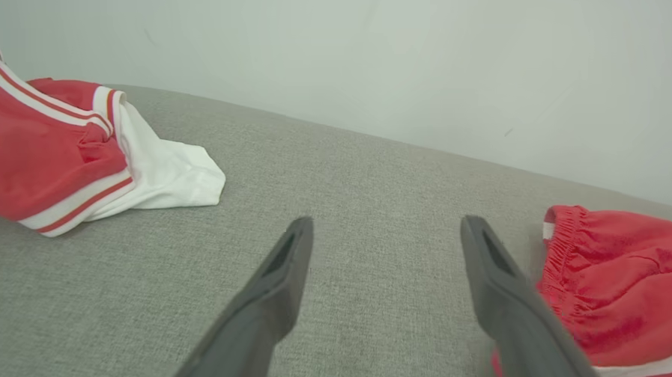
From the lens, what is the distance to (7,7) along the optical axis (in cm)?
61.1

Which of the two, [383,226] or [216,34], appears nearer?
[383,226]

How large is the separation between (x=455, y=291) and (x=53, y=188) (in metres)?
0.259

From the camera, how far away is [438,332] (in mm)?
213

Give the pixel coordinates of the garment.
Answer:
[652,291]

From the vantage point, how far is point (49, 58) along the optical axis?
64.2cm

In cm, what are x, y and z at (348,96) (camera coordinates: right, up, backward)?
(2.3, 15.2, -61.7)

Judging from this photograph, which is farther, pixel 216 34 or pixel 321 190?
pixel 216 34

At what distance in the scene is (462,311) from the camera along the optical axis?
0.228 metres

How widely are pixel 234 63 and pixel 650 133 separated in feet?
2.366

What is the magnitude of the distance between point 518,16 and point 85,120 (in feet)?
1.823

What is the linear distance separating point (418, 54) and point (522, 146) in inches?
9.73

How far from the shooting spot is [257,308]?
78 millimetres

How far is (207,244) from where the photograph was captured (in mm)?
249

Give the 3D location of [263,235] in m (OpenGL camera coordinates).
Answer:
(-0.050, -0.033, -0.260)

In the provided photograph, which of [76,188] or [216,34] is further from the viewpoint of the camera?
[216,34]

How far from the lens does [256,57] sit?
606mm

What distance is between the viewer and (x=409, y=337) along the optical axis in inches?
8.15
